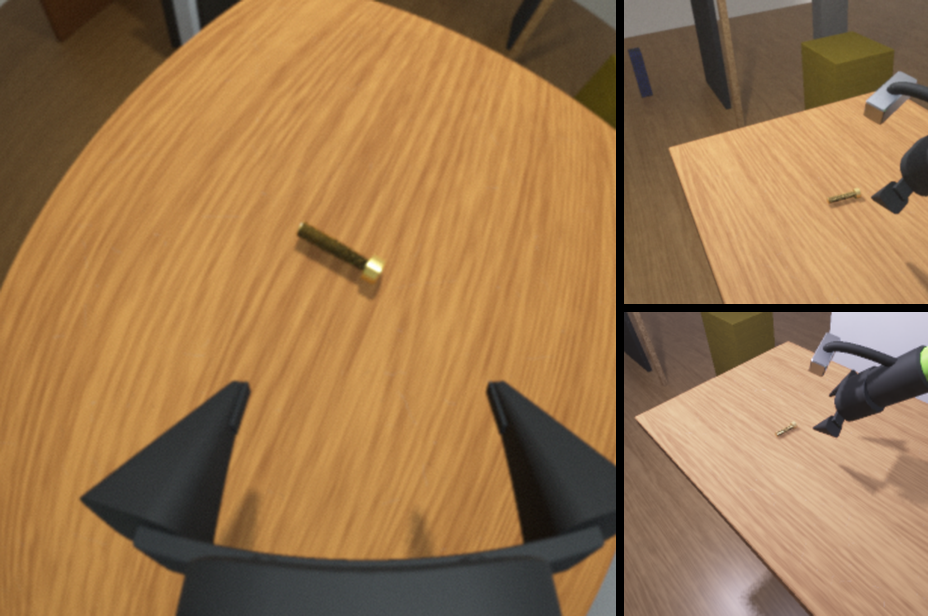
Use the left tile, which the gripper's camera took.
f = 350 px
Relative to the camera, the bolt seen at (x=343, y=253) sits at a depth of 18.9 cm.
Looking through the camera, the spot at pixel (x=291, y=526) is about 16.5 cm away.
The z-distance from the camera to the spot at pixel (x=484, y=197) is 21.4 cm.
